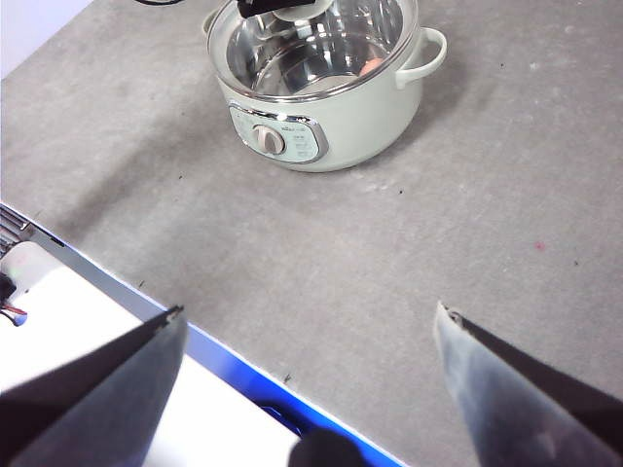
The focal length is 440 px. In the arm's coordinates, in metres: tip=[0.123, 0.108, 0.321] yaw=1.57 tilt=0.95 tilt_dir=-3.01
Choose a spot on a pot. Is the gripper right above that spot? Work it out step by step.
Pot: pixel (331, 136)
Spot straight below the gripper: (376, 445)
Error right in the picture ~ -0.024 m
Error up in the picture ~ 0.293 m
Picture right, in the arm's axes = (cos(yaw), sin(yaw)) = (cos(1.57), sin(1.57)) = (0.001, 1.000)
Picture up, in the arm's axes = (-sin(yaw), cos(yaw)) = (-1.000, 0.001)
Move = error right * picture right + error up * picture up = -0.024 * (0.001, 1.000) + 0.293 * (-1.000, 0.001) = (-0.293, -0.024) m
New position = tip + move = (0.123, 0.108) + (-0.293, -0.024) = (-0.170, 0.084) m
Length of the move = sqrt((-0.293)**2 + (-0.024)**2) = 0.294 m
Lined up (within 0.02 m)? 0.294 >= 0.02, so no
